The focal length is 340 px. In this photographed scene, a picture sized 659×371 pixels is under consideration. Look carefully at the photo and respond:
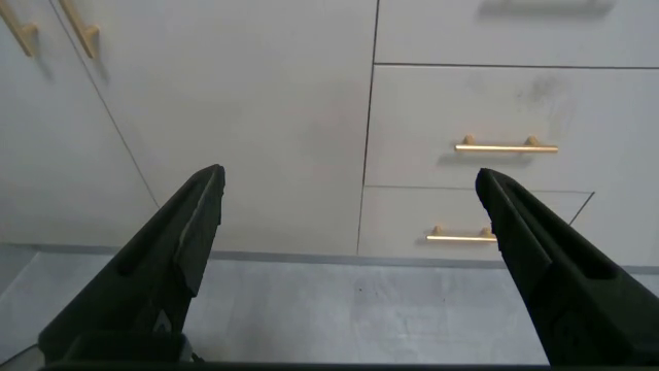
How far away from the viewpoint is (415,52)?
0.40m

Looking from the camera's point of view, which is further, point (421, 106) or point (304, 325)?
point (304, 325)

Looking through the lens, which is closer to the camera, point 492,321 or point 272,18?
point 272,18

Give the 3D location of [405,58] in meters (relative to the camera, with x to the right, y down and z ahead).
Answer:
(0.095, -0.156, 0.409)

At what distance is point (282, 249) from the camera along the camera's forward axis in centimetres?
69.7

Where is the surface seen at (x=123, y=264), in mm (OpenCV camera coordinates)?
(-54, 21, 88)

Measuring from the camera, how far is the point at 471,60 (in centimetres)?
40.9

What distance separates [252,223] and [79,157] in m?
0.31

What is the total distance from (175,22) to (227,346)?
58.5 centimetres

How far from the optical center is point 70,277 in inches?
30.81

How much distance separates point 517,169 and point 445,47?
24.6 centimetres

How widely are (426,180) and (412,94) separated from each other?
160 millimetres

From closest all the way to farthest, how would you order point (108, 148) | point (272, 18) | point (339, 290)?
point (272, 18), point (108, 148), point (339, 290)

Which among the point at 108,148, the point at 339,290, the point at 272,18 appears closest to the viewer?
the point at 272,18

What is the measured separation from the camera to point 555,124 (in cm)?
46.8

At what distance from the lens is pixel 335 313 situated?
2.302 feet

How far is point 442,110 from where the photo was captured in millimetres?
457

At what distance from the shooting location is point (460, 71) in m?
0.42

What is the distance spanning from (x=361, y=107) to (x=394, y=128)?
58 mm

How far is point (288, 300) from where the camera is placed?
72.3cm

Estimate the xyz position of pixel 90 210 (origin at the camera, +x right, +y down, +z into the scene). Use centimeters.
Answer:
(-46.1, 4.8, 64.9)

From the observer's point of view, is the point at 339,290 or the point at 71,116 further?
the point at 339,290

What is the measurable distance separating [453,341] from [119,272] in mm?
716
